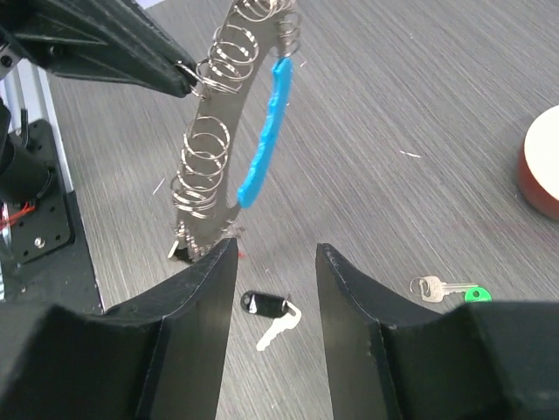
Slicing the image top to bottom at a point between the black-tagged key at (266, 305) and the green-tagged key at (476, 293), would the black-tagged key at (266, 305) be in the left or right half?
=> left
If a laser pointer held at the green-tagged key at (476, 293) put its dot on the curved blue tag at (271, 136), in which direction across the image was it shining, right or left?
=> left
